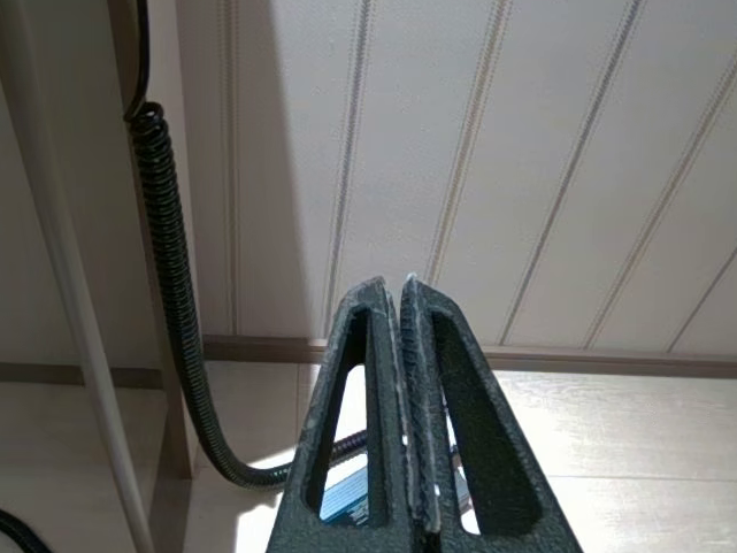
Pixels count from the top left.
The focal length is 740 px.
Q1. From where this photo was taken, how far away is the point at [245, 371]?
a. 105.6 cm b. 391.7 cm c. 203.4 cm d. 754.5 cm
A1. a.

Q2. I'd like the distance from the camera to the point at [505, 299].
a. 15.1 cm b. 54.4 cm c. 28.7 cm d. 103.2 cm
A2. d.

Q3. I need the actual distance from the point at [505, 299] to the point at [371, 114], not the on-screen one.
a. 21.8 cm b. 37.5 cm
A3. b.

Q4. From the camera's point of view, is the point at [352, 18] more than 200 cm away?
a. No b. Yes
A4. a.

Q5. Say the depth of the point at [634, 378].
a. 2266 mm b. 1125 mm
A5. b.

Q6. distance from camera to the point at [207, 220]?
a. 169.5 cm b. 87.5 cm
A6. b.

